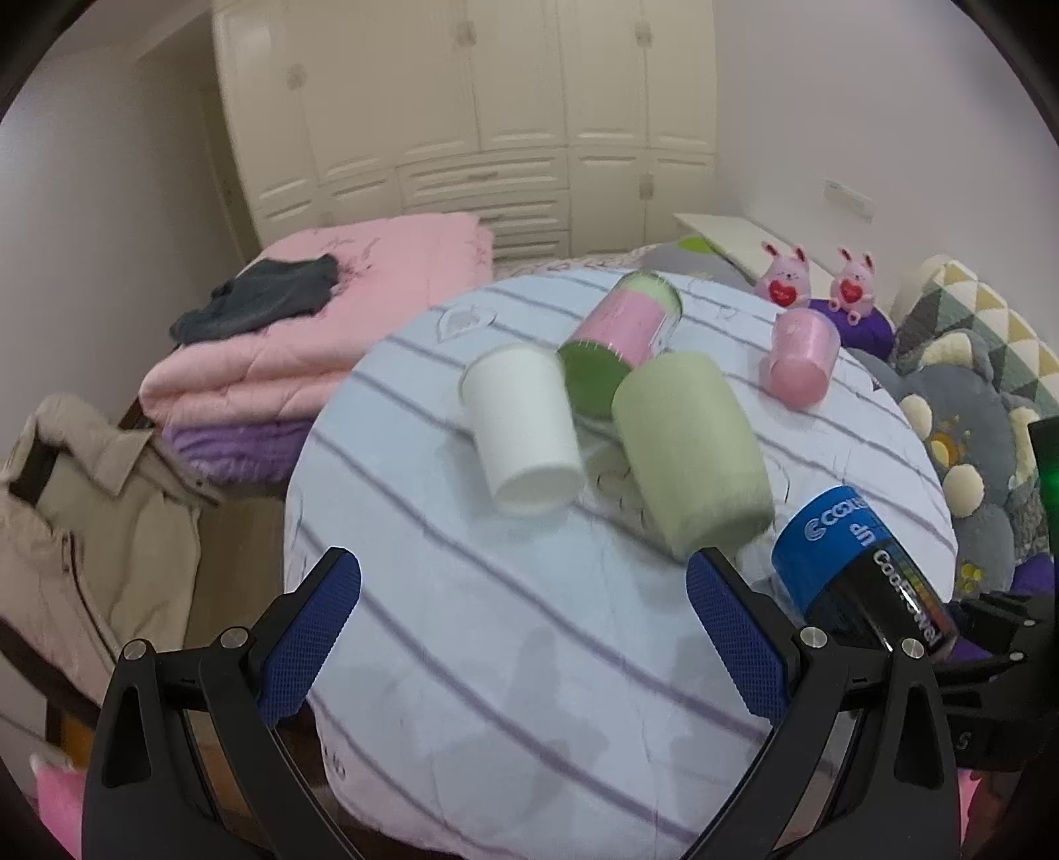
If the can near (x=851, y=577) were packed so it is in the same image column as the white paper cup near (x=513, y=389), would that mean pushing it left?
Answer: yes
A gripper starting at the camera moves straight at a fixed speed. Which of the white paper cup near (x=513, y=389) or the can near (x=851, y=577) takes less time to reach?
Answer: the can
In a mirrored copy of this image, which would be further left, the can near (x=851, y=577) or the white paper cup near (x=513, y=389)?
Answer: the can
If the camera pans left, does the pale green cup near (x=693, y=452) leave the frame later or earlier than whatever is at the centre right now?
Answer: earlier
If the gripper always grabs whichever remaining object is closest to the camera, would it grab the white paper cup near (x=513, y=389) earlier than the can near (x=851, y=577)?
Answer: no
